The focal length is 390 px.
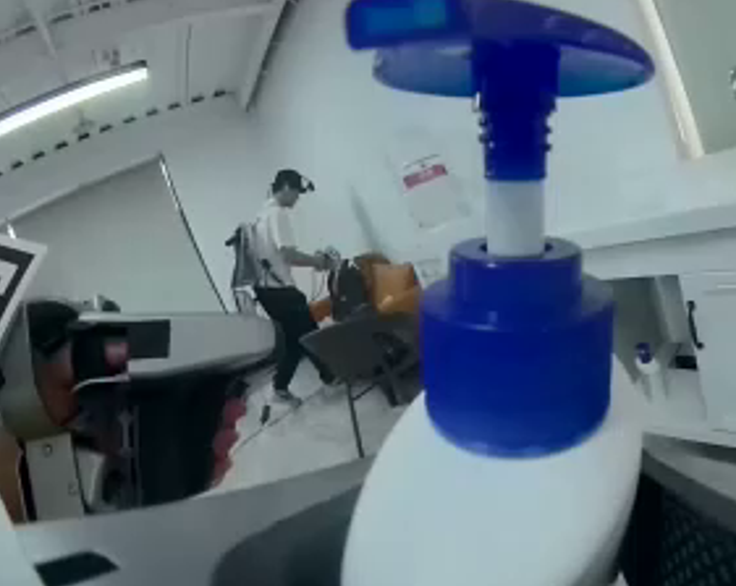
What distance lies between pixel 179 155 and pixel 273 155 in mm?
904

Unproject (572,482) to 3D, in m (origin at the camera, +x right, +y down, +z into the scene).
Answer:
(0.037, 0.039, 0.068)

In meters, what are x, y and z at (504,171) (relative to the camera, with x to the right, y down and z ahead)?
(0.022, -0.021, 0.064)

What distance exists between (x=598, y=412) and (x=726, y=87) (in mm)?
1336

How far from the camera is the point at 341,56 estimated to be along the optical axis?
88.41 inches

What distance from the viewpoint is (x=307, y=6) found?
2.392m

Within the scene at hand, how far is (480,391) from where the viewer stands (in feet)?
0.232

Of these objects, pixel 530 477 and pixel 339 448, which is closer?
pixel 530 477

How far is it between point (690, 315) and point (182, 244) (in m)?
4.201

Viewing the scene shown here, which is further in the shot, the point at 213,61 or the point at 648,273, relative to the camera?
the point at 213,61

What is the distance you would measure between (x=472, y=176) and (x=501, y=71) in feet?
5.733

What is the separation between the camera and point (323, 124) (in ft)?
9.040

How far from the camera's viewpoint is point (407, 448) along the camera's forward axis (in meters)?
0.085

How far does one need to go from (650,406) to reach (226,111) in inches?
170.16

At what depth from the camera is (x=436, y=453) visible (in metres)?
0.081

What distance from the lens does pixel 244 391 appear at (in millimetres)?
236

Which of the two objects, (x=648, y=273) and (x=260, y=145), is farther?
(x=260, y=145)

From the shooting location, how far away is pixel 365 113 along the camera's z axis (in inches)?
88.73

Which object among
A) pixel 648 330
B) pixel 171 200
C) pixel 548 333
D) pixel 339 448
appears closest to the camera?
pixel 548 333

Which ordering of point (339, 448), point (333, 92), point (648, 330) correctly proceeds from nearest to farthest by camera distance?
1. point (648, 330)
2. point (339, 448)
3. point (333, 92)

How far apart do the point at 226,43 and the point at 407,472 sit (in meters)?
3.818

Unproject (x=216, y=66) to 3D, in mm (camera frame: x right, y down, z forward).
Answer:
(-1465, -1906, 3386)

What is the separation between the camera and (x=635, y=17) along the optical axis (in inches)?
32.02
